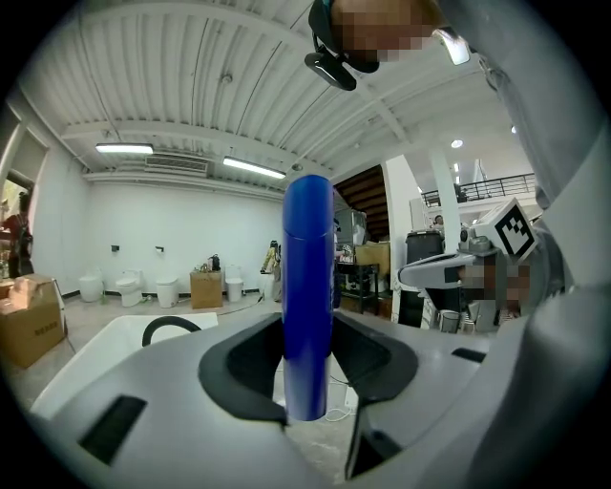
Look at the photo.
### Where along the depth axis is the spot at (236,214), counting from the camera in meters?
3.27m.

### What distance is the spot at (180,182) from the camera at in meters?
2.27m.

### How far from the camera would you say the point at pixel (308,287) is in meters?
0.07m.

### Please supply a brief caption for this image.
Gripper holding a blue cylindrical object

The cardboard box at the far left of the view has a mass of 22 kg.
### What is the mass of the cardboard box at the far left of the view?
The cardboard box at the far left has a mass of 22 kg.

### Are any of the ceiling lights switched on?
Yes, ceiling lights are switched on.

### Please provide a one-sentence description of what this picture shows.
A gripper holds a blue cylindrical object upright in a white-walled room, with several toilets and cardboard boxes in the background and a person close to the camera.

